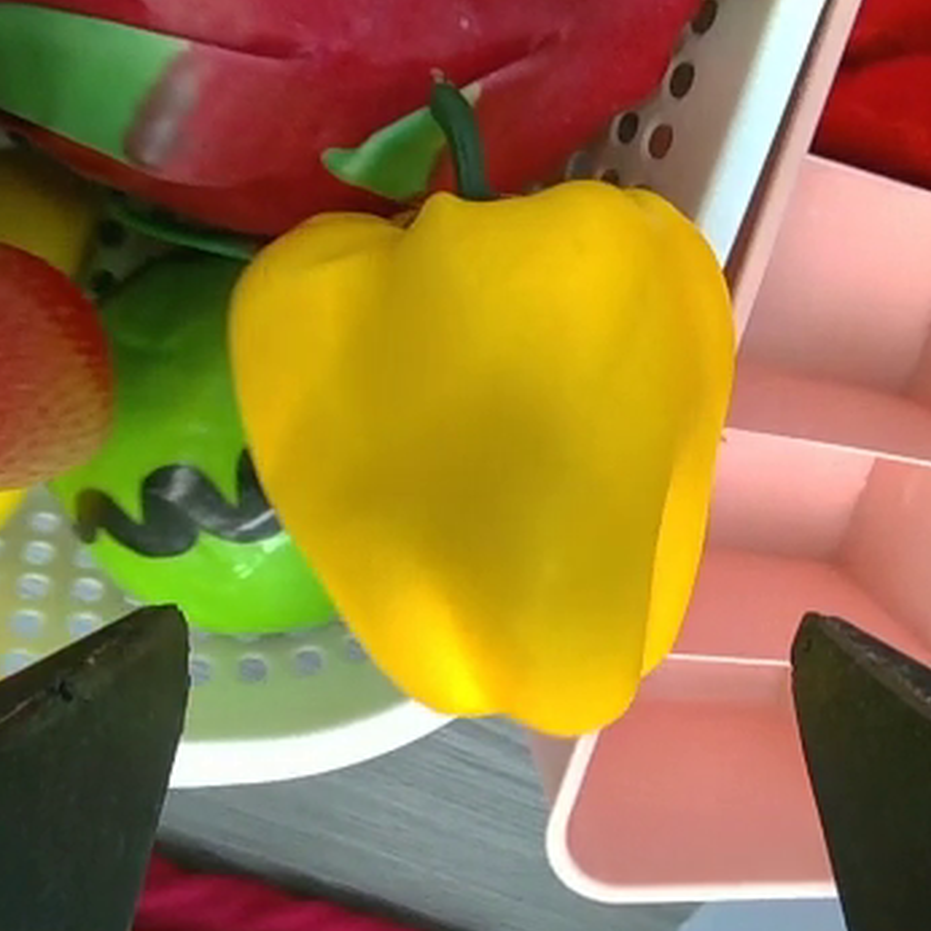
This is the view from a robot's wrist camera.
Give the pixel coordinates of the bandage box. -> no bandage box in view
What's the camera's distance to the yellow pepper seen at (488, 437) in inches? A rough figure will do. Say it as you would aloud. -> five inches
